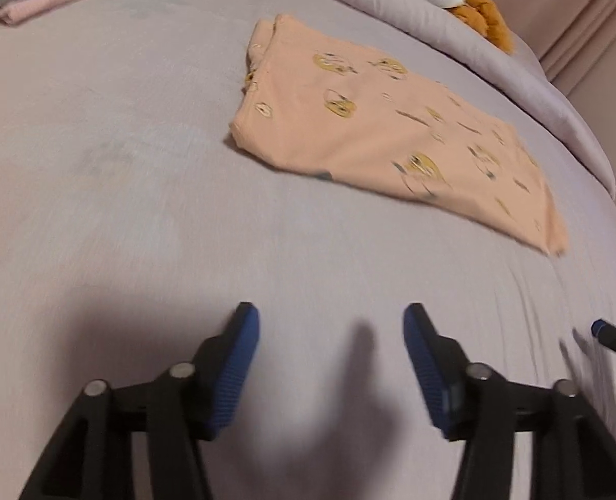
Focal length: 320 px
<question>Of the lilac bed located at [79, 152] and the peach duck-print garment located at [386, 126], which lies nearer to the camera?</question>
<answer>The lilac bed, I think.</answer>
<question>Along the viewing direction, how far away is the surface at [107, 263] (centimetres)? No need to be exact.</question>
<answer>Maybe 12 centimetres.</answer>
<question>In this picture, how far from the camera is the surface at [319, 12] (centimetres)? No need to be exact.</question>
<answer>I'd say 35 centimetres.</answer>
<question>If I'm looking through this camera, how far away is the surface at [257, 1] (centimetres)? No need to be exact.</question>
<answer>31 centimetres, roughly.</answer>
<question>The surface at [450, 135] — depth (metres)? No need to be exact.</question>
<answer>I'd estimate 0.25 metres.</answer>
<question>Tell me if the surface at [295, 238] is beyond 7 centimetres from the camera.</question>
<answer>yep</answer>
